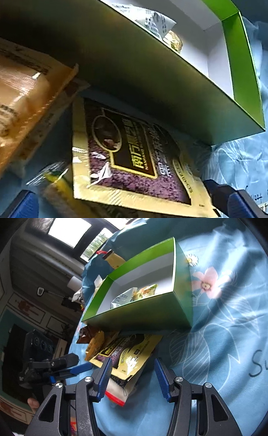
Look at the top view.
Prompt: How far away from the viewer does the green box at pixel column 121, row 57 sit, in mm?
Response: It's roughly 146 mm from the lens.

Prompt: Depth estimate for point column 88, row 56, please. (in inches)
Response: Roughly 5.8 in.

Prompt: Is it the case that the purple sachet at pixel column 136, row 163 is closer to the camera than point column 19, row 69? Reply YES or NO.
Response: NO

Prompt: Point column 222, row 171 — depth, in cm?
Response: Looks like 26.0 cm.

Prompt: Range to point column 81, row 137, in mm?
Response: Somewhere near 135 mm.

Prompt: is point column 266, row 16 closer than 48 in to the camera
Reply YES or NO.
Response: YES

